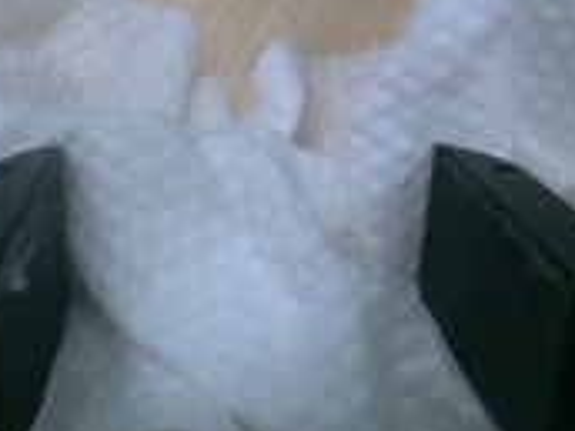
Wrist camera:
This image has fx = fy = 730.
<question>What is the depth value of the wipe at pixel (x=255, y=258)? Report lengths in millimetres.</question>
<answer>89 millimetres</answer>
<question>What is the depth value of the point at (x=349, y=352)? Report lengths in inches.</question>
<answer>3.4 inches</answer>
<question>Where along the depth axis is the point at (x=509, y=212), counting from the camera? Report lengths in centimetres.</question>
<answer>8.0 centimetres</answer>
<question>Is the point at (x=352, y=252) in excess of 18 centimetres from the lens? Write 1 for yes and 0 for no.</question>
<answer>0</answer>
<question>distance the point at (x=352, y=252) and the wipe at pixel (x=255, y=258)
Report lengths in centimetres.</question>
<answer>1.4 centimetres</answer>
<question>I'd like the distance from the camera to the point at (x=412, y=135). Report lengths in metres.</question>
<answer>0.102 metres</answer>
